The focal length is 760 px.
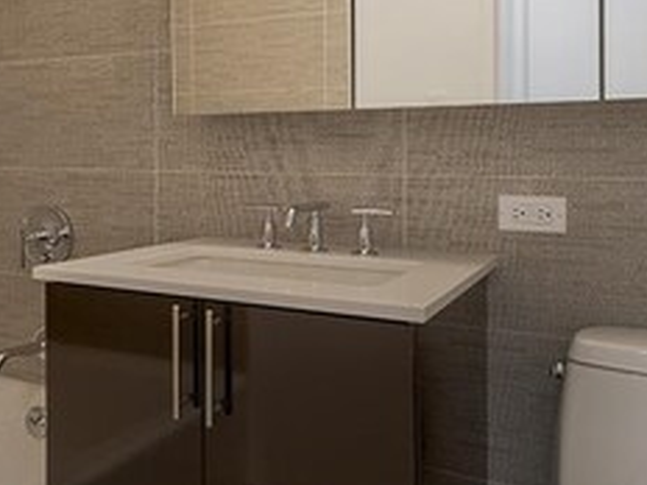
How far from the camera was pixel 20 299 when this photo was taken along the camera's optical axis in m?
2.16

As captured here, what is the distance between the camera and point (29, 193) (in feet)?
6.87

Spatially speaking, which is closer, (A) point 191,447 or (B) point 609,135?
(A) point 191,447

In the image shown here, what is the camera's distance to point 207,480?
133 cm

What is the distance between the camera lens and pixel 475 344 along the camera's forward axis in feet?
5.32

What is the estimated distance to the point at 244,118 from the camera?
1856mm

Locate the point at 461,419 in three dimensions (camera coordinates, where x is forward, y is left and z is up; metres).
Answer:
(1.60, -0.25, -0.34)

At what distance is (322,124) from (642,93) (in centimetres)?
66

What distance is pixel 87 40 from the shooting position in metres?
1.98

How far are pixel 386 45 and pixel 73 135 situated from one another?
91 cm

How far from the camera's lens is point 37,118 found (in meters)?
2.06

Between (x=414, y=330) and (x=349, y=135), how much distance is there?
27.3 inches

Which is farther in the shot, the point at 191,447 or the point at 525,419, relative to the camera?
the point at 525,419

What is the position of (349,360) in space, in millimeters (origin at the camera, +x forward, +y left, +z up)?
(1224, -31, -180)

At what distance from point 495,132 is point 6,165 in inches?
53.6

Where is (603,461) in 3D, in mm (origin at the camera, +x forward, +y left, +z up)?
(1451, -467, -371)

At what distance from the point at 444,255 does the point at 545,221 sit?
0.68 feet

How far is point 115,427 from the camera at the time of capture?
4.56 feet

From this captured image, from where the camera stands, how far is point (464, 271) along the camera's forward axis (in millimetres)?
1471

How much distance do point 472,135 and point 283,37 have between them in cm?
49
